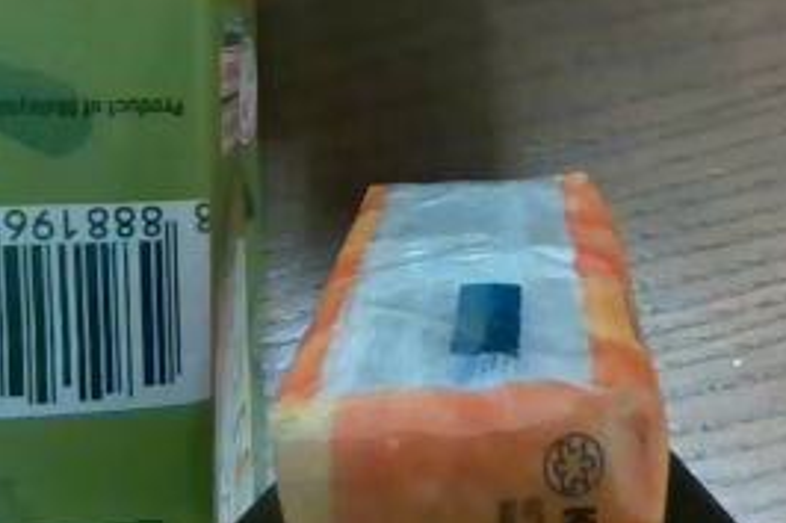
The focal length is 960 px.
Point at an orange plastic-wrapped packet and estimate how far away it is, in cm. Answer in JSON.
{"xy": [465, 412], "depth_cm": 6.5}
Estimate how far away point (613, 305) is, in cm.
7.8
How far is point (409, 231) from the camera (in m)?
0.097
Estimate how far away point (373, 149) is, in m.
0.143
